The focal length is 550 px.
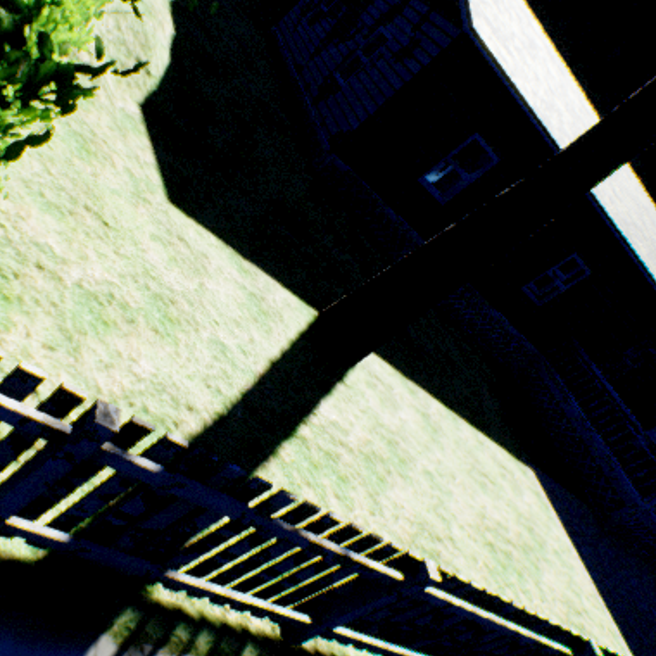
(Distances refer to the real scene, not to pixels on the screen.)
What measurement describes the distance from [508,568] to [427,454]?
181cm

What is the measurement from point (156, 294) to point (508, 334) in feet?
46.0

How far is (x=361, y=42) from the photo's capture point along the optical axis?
44.7 feet

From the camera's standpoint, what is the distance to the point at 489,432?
40.4ft

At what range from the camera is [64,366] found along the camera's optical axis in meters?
3.93

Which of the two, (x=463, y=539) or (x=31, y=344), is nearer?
(x=31, y=344)

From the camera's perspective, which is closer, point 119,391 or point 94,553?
point 94,553

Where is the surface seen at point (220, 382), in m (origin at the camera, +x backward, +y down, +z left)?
(-5.47, 0.52, 1.10)

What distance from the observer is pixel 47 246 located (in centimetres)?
449

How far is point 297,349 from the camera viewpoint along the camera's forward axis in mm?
7339

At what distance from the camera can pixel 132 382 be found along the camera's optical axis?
14.6ft

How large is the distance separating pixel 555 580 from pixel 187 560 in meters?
8.28

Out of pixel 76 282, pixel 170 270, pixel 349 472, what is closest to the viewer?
pixel 76 282

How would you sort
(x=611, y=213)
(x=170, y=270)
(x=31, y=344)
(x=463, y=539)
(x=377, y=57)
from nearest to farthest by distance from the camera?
(x=31, y=344) → (x=170, y=270) → (x=463, y=539) → (x=377, y=57) → (x=611, y=213)

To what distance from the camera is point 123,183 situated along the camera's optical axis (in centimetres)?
615

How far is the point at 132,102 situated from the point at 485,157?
19.1m

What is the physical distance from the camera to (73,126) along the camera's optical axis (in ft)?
19.6

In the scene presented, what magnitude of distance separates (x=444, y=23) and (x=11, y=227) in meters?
10.4

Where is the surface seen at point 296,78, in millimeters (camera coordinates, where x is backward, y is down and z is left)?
(-15087, -7120, 933)

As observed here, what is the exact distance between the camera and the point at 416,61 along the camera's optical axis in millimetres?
11422

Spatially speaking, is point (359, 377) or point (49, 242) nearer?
point (49, 242)

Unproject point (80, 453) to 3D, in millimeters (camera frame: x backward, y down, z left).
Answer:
(-2351, 544, 1093)

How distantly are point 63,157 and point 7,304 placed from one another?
7.82 ft
